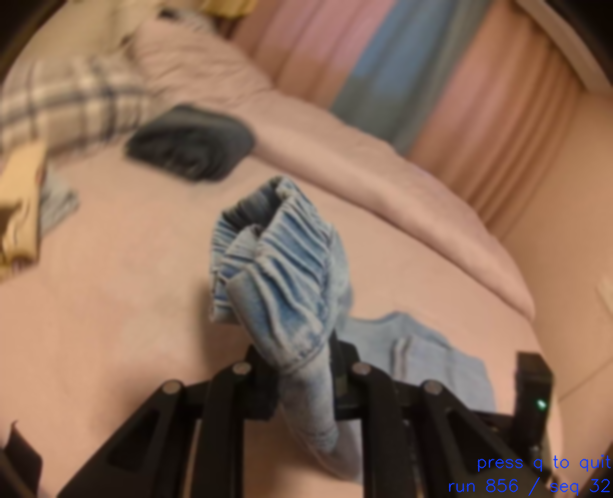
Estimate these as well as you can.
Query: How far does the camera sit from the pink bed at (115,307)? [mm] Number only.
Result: 156
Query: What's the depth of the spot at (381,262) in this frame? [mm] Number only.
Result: 406
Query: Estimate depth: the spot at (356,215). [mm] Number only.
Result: 500
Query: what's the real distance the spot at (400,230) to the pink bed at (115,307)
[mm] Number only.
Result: 577
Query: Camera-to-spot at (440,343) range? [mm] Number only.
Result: 278
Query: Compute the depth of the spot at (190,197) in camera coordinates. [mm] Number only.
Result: 308
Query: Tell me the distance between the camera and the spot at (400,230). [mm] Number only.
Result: 556
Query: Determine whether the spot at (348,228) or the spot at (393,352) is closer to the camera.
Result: spot at (393,352)
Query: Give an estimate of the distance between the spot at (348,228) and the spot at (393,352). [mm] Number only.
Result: 259
